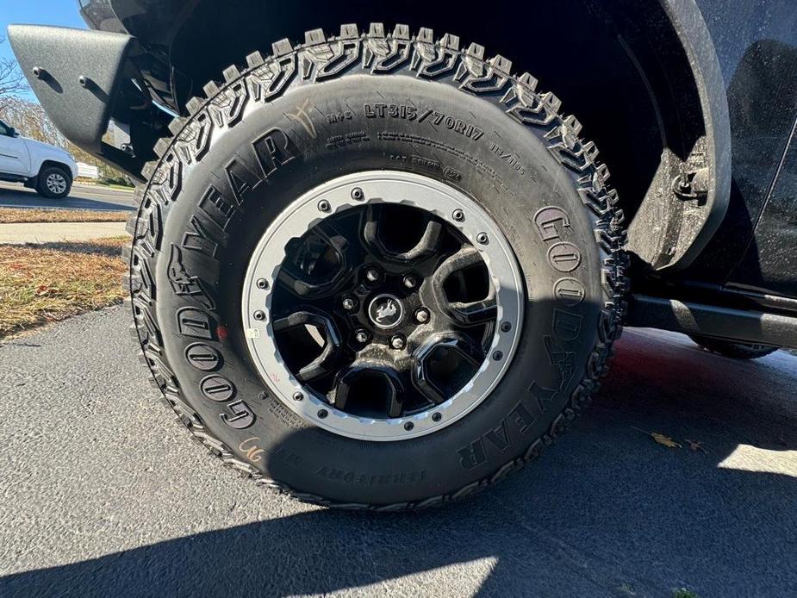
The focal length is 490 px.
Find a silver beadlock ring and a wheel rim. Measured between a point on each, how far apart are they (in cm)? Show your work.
Silver beadlock ring: pixel (352, 199), depth ≈ 82.7 cm
Wheel rim: pixel (382, 306), depth ≈ 90.4 cm
Difference in the image plane ≈ 18.7 cm
Depth difference = 90.4 - 82.7 = 7.7 cm
Distance = √(difference in the image plane² + depth difference²) = √(18.7² + 7.7²) = 20.2 cm
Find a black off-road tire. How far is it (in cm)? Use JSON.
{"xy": [357, 134], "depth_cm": 81.9}
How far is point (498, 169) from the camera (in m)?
0.833
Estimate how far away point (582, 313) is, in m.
0.854
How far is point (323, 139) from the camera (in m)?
0.813
